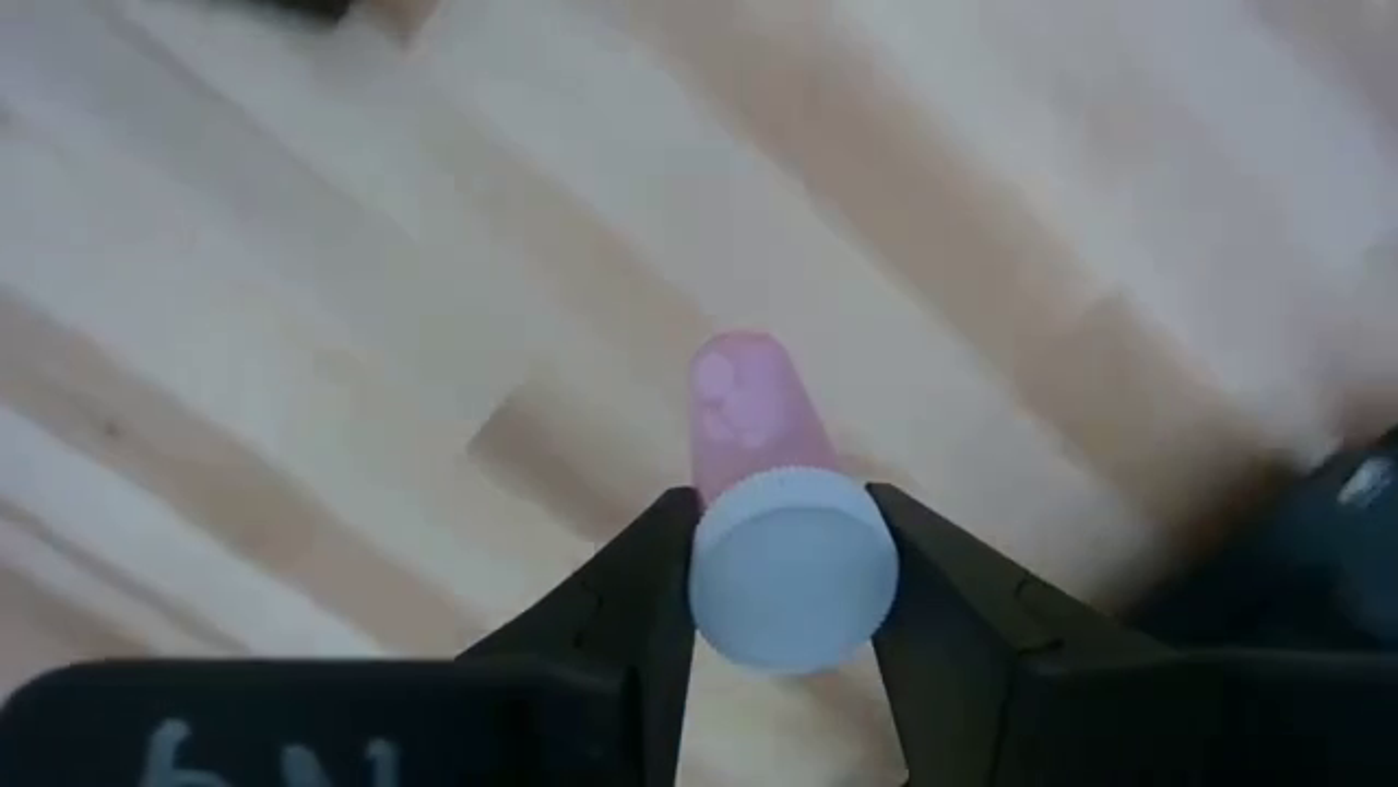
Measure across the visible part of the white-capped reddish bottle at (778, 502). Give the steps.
Real size ≈ 2.0 cm
Edge pixels: (704, 502), (872, 502)
Size in the image = 872 − 704 = 168 px
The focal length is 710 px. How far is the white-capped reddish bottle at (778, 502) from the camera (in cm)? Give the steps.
Distance = focal length × real size ÷ size in the image = 710 × 2.0 ÷ 168 = 8.5 cm
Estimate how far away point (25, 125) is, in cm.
19.7
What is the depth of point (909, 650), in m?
0.083
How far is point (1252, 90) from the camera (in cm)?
19.0
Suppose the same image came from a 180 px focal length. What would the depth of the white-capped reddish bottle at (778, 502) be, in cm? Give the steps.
Distance = focal length × real size ÷ size in the image = 180 × 2.0 ÷ 168 = 2.1 cm
